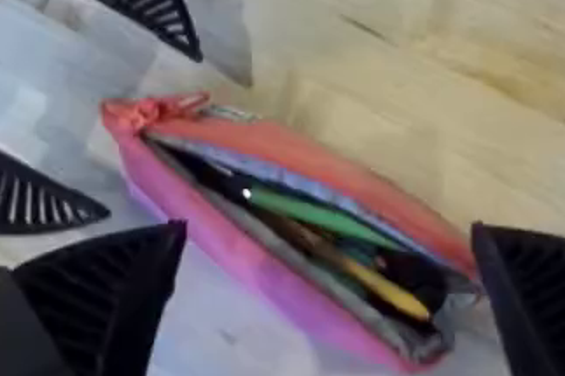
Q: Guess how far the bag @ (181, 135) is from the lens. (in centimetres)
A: About 32.0 cm
